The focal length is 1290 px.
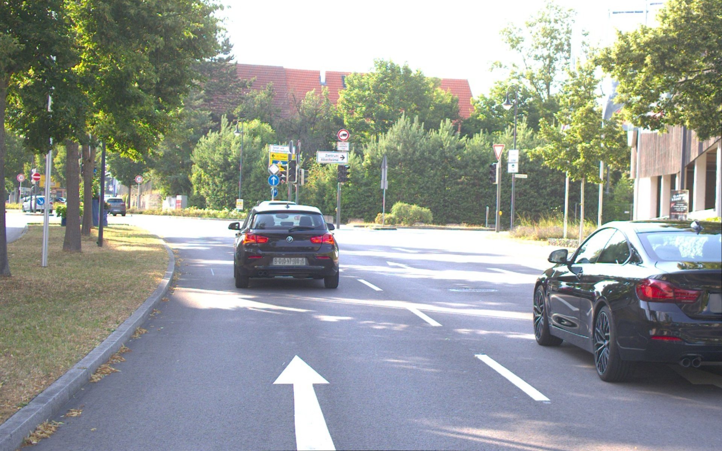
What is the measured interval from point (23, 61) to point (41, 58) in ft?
1.79

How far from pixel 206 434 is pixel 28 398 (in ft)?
4.96

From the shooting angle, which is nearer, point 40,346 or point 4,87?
point 40,346

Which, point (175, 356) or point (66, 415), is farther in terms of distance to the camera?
point (175, 356)

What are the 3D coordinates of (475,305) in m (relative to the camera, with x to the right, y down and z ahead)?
(1.74, 1.25, 19.23)

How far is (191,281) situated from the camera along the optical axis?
2365 cm

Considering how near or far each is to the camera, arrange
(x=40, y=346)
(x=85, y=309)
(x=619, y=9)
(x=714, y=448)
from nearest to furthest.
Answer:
(x=714, y=448)
(x=40, y=346)
(x=85, y=309)
(x=619, y=9)

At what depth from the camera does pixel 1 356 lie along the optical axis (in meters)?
11.2

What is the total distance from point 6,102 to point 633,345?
11984 mm

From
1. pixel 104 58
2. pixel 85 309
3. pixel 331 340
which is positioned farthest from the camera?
pixel 104 58

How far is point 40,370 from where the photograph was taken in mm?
10253

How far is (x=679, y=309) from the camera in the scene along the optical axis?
32.2ft

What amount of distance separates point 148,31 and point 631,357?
1050 cm

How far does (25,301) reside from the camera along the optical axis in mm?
16745

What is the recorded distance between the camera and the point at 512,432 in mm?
8608

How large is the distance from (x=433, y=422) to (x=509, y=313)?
9.17m

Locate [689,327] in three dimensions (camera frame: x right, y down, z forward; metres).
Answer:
(2.51, 0.80, 9.77)

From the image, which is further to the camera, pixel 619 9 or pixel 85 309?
pixel 619 9

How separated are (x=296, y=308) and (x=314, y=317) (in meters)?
1.22

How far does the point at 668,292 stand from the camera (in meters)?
10.0

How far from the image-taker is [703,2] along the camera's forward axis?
23.5 m

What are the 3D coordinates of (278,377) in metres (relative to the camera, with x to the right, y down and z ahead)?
(-0.69, 1.33, 11.02)

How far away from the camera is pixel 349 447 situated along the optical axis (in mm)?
8086
